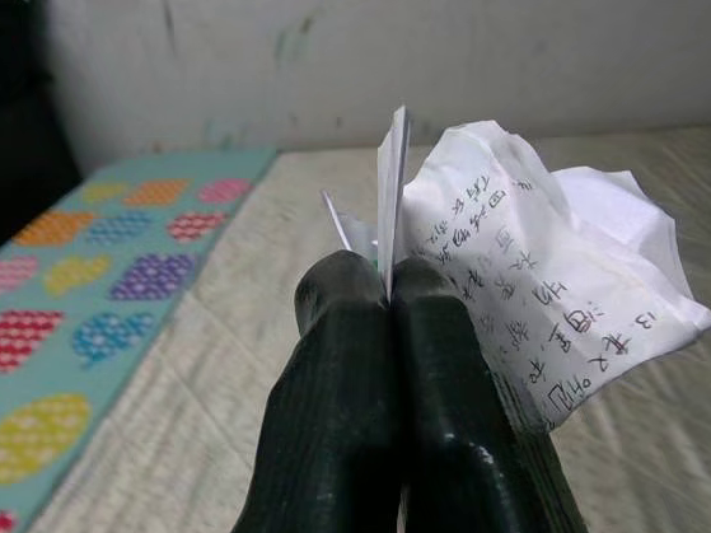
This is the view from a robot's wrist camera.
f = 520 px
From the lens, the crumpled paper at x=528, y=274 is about 108 mm away.
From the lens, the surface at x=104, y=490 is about 556 mm away.
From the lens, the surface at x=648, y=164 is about 1077 mm away.
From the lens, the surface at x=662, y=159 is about 1088 mm away.
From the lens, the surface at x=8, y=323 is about 845 mm away.
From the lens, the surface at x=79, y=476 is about 576 mm away.
